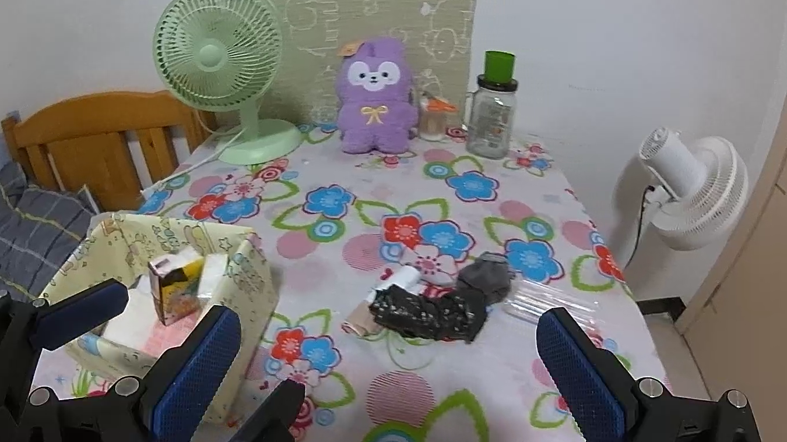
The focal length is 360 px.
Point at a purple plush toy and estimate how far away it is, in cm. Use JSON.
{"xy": [372, 83], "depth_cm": 60.6}
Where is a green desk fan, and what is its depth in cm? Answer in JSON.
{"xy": [217, 36], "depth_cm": 44.2}
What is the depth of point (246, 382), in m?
0.280
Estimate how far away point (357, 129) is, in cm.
61.6
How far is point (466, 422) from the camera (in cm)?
25.6
